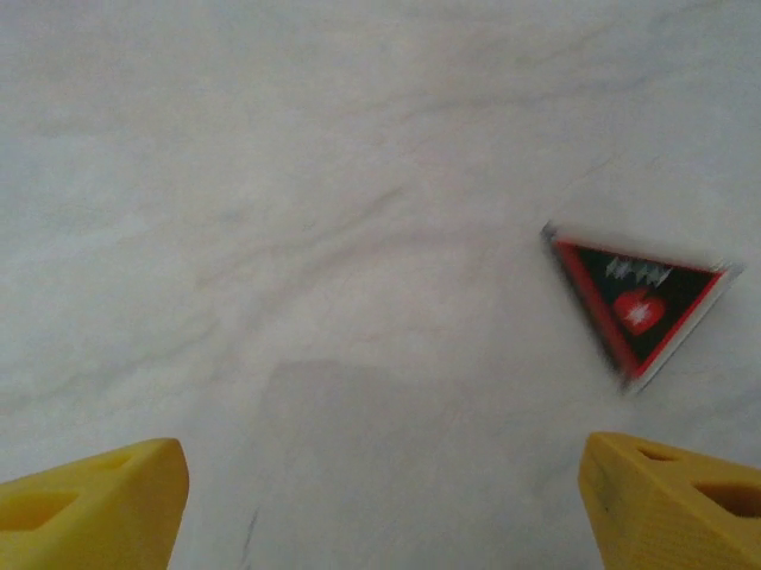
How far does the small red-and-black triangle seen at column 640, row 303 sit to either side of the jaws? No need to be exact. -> Right: 9 cm.
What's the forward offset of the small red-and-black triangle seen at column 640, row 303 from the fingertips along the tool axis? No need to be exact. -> 7 cm.
